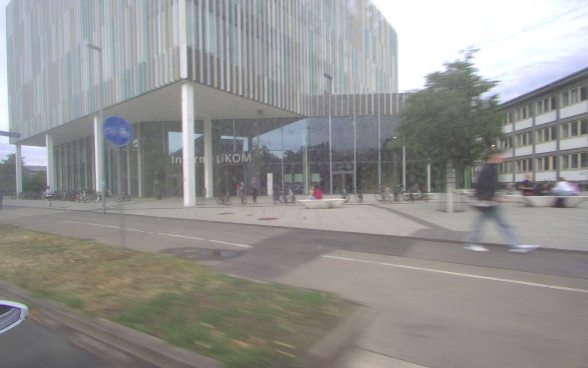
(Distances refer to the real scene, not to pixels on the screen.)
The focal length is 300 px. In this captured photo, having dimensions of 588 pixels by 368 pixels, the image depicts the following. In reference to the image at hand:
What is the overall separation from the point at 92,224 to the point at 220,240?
301 inches

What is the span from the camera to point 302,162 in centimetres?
3151

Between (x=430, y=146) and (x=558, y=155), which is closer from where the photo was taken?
(x=430, y=146)

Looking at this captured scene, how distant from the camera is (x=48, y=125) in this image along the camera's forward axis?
35.9m

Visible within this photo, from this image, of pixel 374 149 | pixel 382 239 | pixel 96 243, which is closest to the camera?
pixel 382 239

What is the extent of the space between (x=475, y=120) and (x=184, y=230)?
412 inches

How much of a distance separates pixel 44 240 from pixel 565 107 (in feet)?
144

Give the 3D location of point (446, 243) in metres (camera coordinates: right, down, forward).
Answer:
(3.38, 1.15, 6.68)

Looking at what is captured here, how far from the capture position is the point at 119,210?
19.2 metres

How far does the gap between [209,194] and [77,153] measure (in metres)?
27.4

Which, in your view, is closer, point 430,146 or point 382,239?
point 382,239

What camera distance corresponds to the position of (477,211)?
5.51 m

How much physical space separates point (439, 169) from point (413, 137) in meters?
1.61

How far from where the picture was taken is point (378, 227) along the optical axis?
8960mm

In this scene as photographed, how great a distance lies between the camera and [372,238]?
7404 millimetres

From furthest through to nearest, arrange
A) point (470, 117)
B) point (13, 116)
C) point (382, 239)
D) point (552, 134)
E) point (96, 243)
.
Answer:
point (13, 116)
point (552, 134)
point (470, 117)
point (96, 243)
point (382, 239)

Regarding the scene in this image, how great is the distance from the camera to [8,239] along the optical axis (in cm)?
924

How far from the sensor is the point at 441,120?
10.6m

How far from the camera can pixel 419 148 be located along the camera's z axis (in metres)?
11.2

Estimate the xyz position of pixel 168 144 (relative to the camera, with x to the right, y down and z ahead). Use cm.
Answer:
(-1353, -468, 3226)

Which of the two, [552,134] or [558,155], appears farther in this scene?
[552,134]

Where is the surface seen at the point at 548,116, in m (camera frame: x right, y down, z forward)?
(28.70, -7.94, 33.89)

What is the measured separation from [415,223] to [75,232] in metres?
11.3
